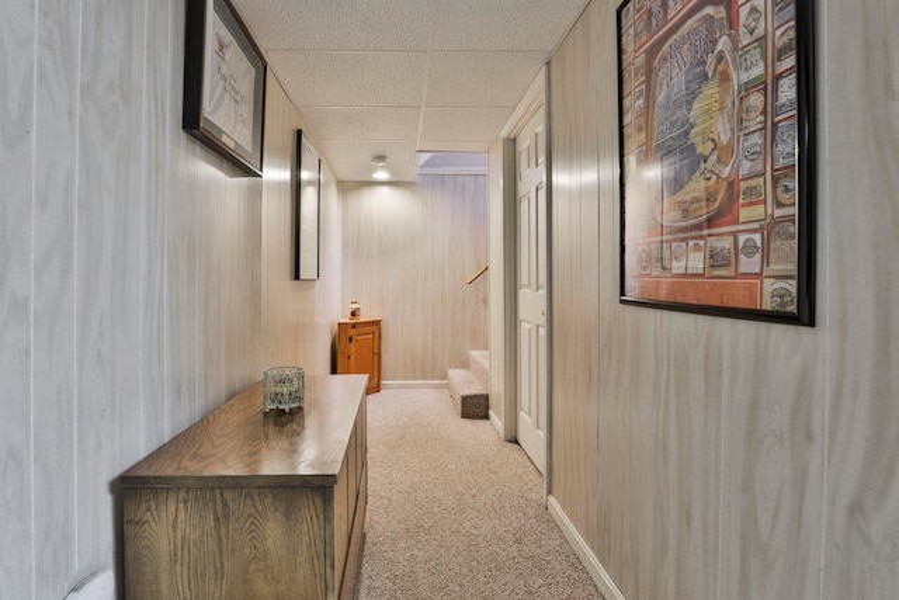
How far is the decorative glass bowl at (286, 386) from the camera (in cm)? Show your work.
Edge pixels: (285, 365), (286, 412)
Real size: about 15.4 cm
Size in the image = sqrt((286 - 285)^2 + (412 - 365)^2) = 47 px
Focal length: about 470 px
Distance from the camera = focal length * real size / size in the image = 470 * 15.4 / 47 = 154.0 cm
